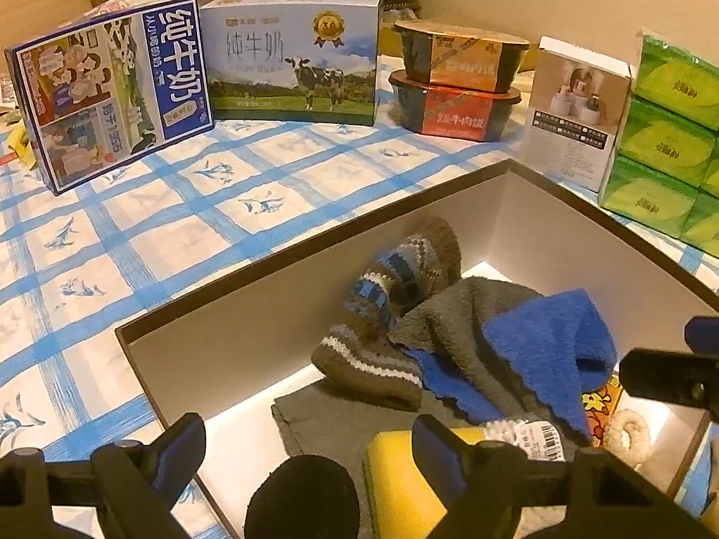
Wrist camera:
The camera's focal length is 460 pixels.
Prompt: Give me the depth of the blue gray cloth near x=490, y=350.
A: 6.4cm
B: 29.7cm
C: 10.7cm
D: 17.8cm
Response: B: 29.7cm

